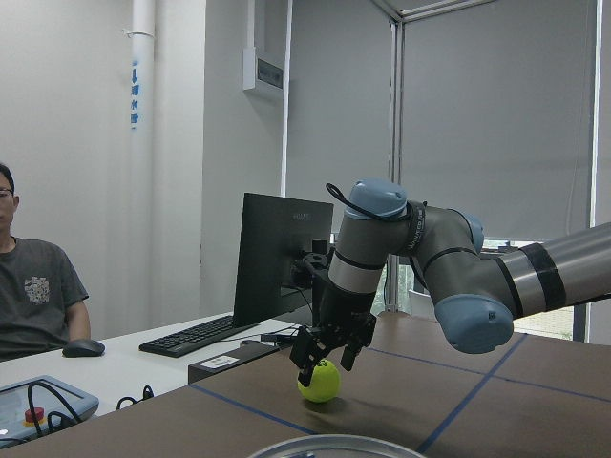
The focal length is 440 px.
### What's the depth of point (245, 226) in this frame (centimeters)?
Looks like 101.4 centimeters.

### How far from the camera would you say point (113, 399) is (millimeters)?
I'd estimate 918 millimeters.

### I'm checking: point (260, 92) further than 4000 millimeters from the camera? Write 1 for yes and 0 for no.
0

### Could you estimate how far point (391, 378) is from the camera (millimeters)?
Depth: 820 millimeters.

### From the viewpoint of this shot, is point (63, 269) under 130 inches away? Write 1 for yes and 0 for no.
1

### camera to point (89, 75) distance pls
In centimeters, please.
That's 252.3 centimeters.

